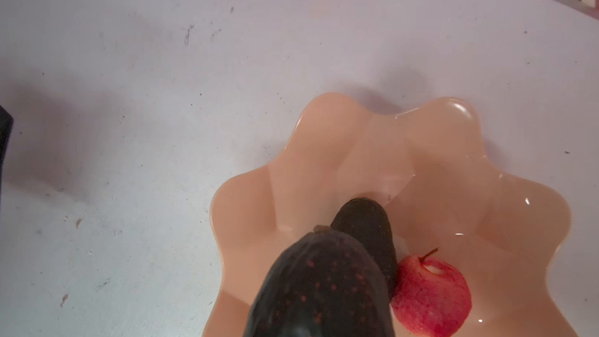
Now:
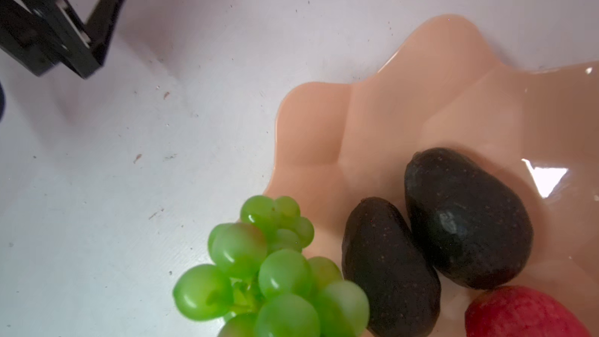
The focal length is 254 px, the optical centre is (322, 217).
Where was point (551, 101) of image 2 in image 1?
[418, 128]
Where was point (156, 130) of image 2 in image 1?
[78, 262]
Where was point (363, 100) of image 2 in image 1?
[281, 171]
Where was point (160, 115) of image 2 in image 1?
[78, 246]
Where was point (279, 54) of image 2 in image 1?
[189, 147]
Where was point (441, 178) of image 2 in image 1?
[366, 213]
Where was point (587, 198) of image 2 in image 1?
[468, 186]
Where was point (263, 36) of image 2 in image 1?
[167, 135]
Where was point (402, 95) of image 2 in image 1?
[311, 156]
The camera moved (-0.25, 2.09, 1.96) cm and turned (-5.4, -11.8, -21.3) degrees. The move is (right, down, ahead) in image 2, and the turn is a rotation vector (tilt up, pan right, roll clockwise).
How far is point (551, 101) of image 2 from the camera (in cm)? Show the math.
In image 1: (418, 128)
Lens distortion: small, but non-square pixels can throw off triangulation
Estimated depth ≈ 14.6 cm
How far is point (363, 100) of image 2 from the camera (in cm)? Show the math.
In image 1: (281, 171)
Lens distortion: small, but non-square pixels can throw off triangulation
Estimated depth ≈ 16.8 cm
